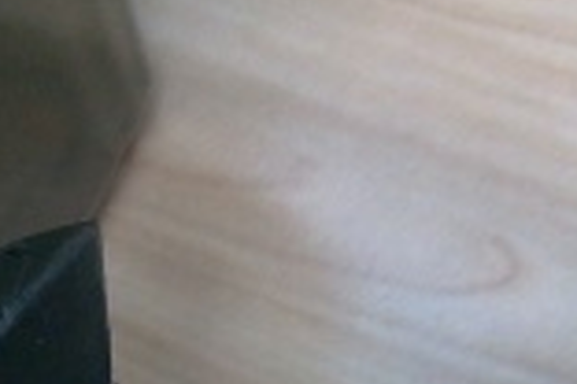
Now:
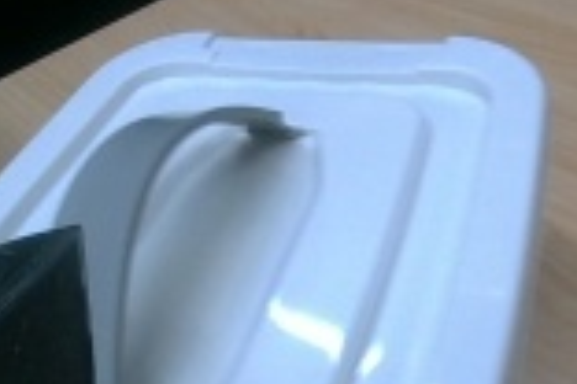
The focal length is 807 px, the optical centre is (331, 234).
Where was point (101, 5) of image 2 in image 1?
out of view
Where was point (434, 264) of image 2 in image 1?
out of view
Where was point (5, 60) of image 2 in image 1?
out of view
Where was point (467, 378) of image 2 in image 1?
out of view
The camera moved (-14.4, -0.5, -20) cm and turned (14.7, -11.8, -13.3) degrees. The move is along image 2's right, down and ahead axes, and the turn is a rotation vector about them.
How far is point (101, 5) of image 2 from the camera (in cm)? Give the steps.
Same point in image 1: out of view, so can't triangulate
Depth ≈ 104.3 cm
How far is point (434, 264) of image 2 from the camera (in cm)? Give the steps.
Same point in image 1: out of view, so can't triangulate
Depth ≈ 21.1 cm
